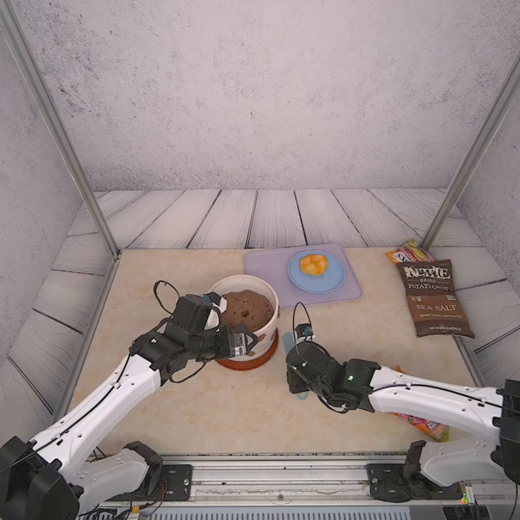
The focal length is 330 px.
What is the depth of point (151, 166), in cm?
101.5
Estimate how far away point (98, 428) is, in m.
0.447
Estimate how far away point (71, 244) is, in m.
0.996
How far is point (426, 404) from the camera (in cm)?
49.2
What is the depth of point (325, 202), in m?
1.112
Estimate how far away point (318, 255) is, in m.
1.170
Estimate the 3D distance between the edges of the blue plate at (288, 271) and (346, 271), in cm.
19.9
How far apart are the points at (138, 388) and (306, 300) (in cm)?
68.6
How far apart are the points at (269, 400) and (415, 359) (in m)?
0.448
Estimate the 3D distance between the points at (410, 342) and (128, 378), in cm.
83.5
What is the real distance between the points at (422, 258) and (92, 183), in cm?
115.6
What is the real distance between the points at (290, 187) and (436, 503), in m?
0.908
